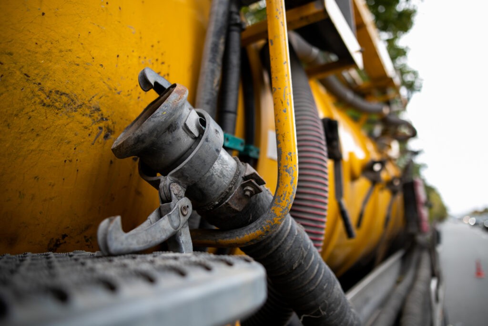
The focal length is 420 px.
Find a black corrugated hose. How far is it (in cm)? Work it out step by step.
Pixel: (309, 159)
Opposite edges: (291, 47), (319, 251)
Apparent span = √((319 − 291)² + (251 − 47)²) = 206 px
Physical span ≈ 53.7 cm
Depth = focal length × physical span / apparent span = 420 × 53.7 / 206 = 109.5 cm
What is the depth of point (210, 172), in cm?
73.0
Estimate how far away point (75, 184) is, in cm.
72.9
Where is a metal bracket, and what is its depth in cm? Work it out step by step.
Pixel: (338, 170)
Opposite edges: (328, 118), (349, 238)
Apparent span = √((349 − 328)² + (238 − 118)²) = 122 px
Physical span ≈ 38.5 cm
Depth = focal length × physical span / apparent span = 420 × 38.5 / 122 = 132.5 cm
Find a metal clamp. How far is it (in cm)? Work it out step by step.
Pixel: (151, 226)
Opposite edges: (100, 246), (190, 212)
Apparent span = √((190 − 100)² + (246 − 212)²) = 96 px
Physical span ≈ 14.9 cm
Depth = focal length × physical span / apparent span = 420 × 14.9 / 96 = 65.2 cm
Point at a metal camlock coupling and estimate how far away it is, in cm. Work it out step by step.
Pixel: (177, 170)
Opposite edges: (169, 248), (187, 89)
Apparent span = √((187 − 169)² + (248 − 89)²) = 160 px
Physical span ≈ 26.8 cm
Depth = focal length × physical span / apparent span = 420 × 26.8 / 160 = 70.3 cm
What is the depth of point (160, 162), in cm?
71.0
